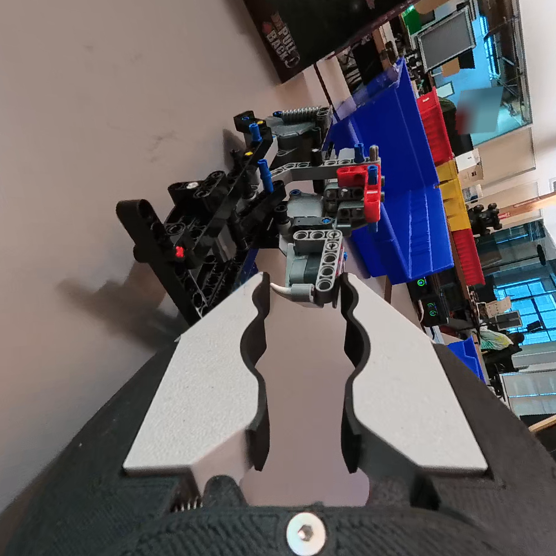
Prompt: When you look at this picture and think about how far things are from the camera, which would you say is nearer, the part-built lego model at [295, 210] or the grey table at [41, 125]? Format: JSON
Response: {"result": "grey table"}

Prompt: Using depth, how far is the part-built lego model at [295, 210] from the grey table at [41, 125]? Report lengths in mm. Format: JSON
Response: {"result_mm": 113}

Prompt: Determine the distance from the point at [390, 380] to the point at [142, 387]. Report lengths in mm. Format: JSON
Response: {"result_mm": 60}

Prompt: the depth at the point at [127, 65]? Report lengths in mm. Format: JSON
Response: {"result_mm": 180}

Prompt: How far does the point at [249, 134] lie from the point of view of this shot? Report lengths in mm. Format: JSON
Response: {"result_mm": 216}

